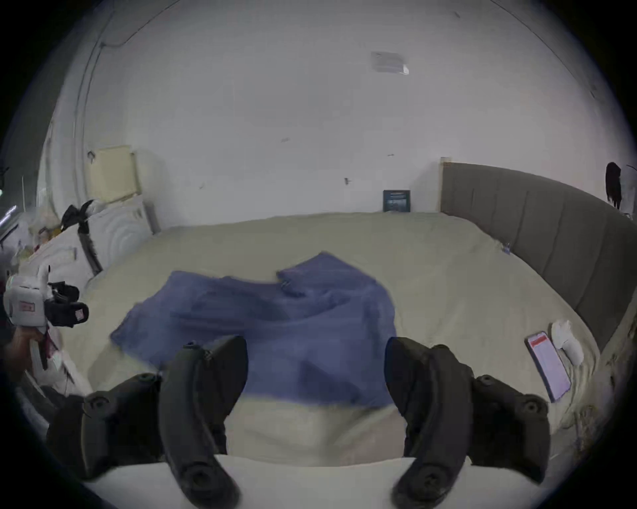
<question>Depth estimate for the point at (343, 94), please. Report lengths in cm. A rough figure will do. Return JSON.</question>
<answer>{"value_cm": 81}</answer>
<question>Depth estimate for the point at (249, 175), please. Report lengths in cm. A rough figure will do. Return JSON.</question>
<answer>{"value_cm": 106}</answer>
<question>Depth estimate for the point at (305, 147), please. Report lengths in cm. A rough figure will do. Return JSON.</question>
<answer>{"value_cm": 98}</answer>
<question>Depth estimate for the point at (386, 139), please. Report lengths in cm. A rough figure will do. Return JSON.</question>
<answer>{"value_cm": 91}</answer>
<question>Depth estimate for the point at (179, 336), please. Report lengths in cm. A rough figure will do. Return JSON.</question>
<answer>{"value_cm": 30}</answer>
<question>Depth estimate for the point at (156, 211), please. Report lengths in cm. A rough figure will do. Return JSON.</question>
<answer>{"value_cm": 122}</answer>
